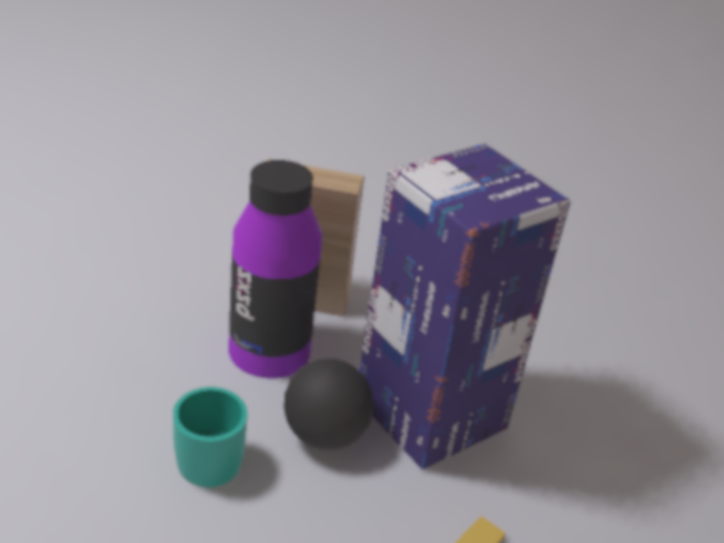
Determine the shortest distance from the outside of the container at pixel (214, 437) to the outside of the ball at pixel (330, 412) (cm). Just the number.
2.0
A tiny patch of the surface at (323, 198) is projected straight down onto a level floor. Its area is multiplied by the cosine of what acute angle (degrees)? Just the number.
90
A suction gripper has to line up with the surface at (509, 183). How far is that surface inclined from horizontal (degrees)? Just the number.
0
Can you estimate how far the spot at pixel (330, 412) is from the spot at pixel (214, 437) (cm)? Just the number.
5.3
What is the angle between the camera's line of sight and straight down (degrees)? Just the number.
54
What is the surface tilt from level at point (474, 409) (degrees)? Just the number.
90
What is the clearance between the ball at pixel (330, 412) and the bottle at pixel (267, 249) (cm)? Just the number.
2.3
